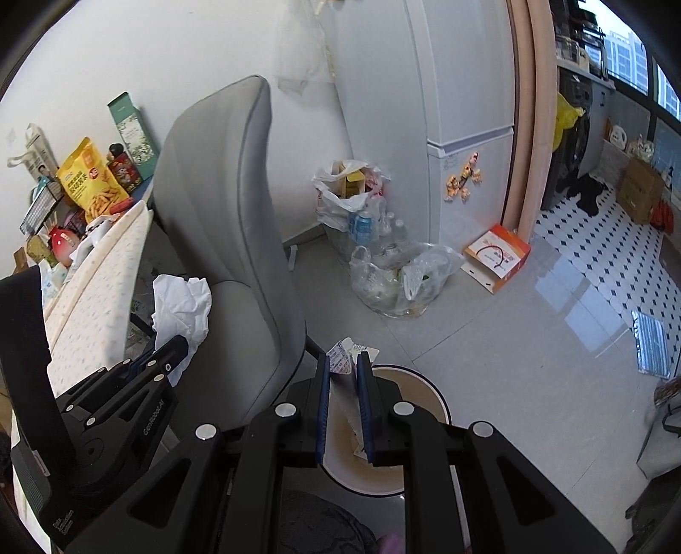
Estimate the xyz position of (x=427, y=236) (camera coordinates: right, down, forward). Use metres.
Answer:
(0.323, -0.207, 0.912)

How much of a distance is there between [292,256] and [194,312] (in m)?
1.130

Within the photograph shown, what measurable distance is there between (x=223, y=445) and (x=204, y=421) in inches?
19.99

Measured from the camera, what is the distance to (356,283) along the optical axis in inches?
36.78

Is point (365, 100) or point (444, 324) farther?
point (444, 324)

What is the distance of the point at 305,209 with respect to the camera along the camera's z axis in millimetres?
1220

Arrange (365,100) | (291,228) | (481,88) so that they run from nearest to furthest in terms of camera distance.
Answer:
(481,88), (365,100), (291,228)

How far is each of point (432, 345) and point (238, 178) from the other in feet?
2.715

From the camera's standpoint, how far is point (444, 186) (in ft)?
2.317

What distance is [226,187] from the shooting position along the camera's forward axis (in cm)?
29.1

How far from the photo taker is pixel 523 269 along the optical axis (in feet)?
3.192

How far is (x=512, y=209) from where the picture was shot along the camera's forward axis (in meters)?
0.936

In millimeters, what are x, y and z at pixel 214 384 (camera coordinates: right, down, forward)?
(-271, 197, 494)

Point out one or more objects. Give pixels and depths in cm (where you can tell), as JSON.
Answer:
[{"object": "orange box", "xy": [496, 258], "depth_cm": 90.7}, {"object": "white fridge", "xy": [447, 107], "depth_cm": 51.7}, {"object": "bin", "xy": [426, 386], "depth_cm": 43.1}, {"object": "printed label", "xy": [344, 358]}]

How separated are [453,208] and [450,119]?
0.318m

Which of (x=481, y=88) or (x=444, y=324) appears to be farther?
(x=444, y=324)

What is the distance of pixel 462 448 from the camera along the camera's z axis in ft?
0.206

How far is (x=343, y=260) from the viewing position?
48.14 inches
